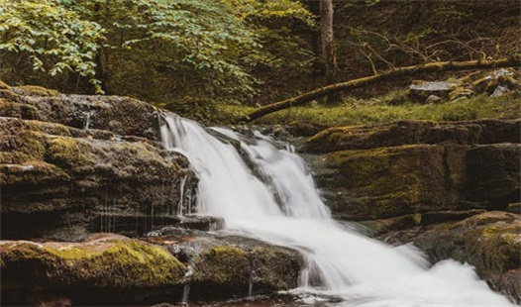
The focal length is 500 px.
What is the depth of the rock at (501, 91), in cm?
989.1
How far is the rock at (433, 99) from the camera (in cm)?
1106.2
